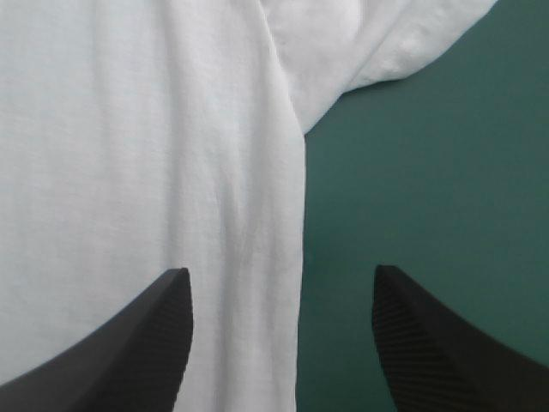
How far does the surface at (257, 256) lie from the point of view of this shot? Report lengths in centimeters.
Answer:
20.4
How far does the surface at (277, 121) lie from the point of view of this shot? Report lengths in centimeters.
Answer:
21.5
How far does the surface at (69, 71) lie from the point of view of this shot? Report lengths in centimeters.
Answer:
20.6
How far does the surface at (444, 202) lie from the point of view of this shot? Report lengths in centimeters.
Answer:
22.0
